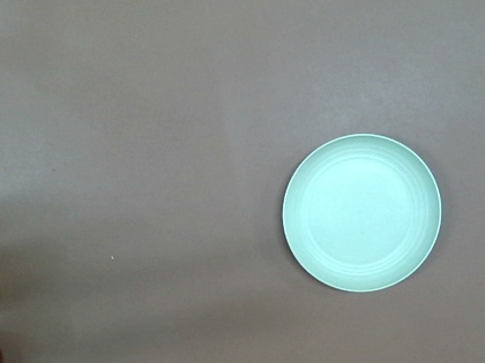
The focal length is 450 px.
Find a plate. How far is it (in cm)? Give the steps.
Position in the image: (360, 201)
Opposite edges: (283, 212), (440, 212)
Size in the image = 440 - 283 = 157 px
Physical size: about 22.3 cm
Depth = focal length * physical size / size in the image = 450 * 22.3 / 157 = 63.9 cm
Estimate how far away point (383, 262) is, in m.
0.66
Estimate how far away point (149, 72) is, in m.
0.63
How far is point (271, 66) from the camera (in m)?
0.62
